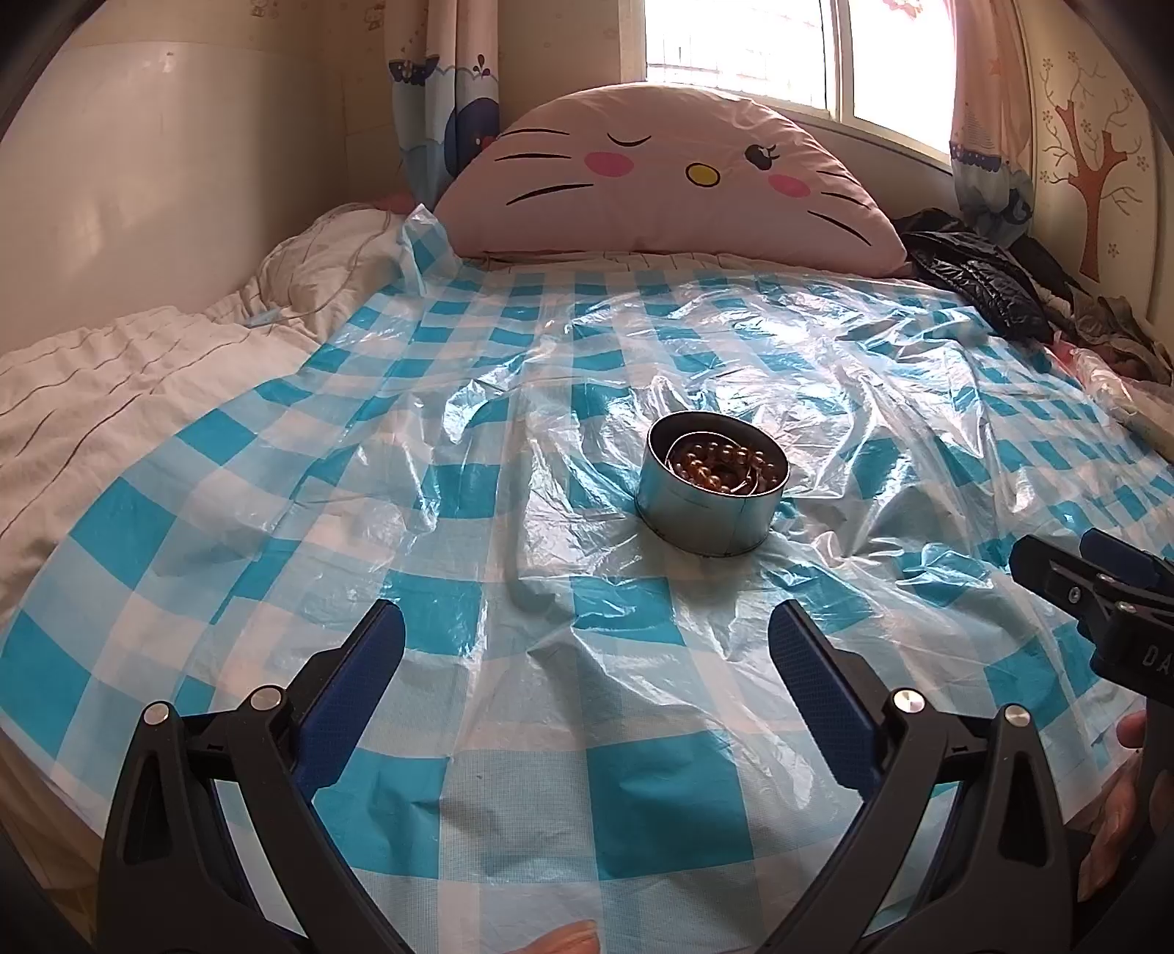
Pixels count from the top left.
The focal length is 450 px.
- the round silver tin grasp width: 88 mm.
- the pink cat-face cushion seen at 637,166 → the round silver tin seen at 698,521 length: 835 mm.
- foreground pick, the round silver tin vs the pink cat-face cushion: The round silver tin.
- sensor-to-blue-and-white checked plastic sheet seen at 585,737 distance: 157 mm.
